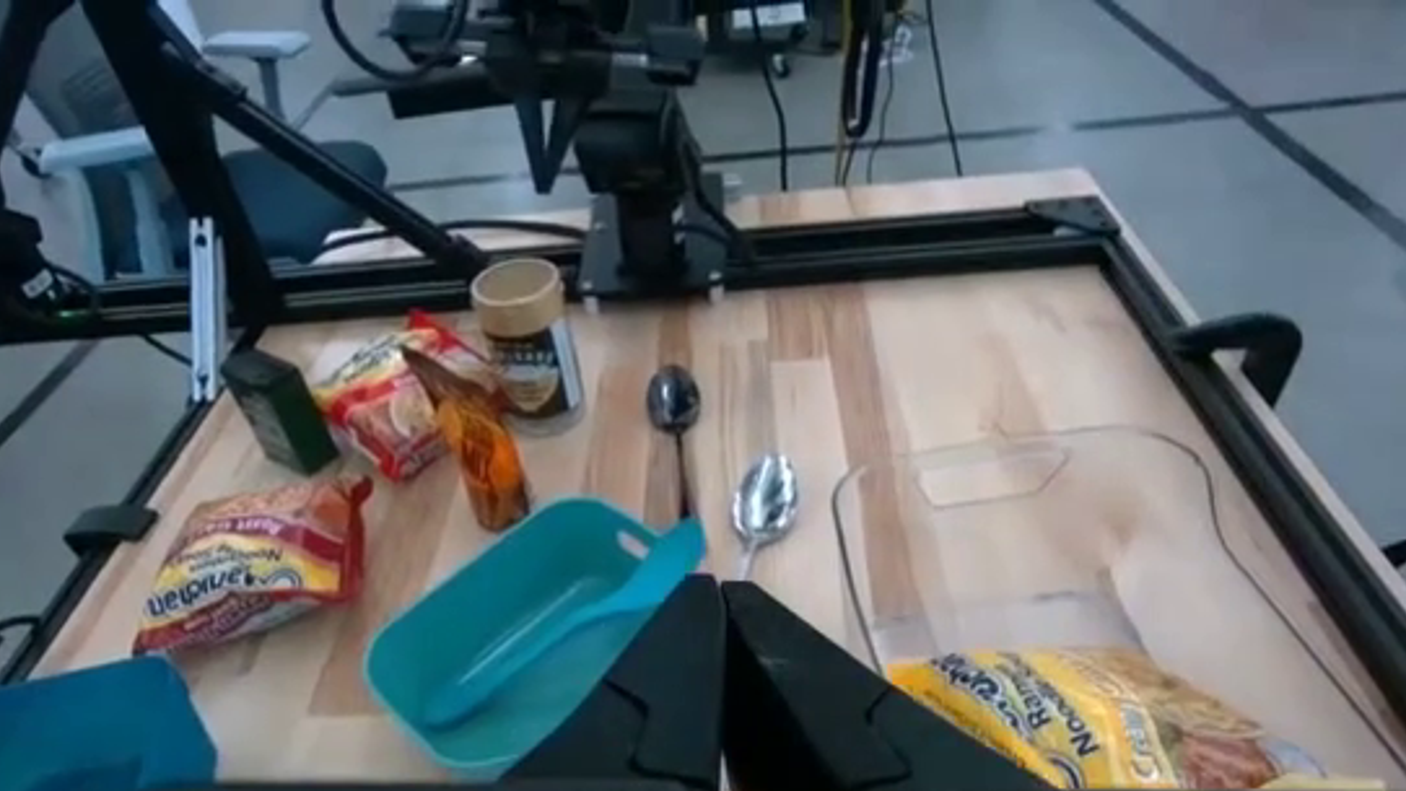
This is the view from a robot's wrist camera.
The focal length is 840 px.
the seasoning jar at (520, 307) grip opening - 5.6 centimeters
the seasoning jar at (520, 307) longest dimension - 12.4 centimeters
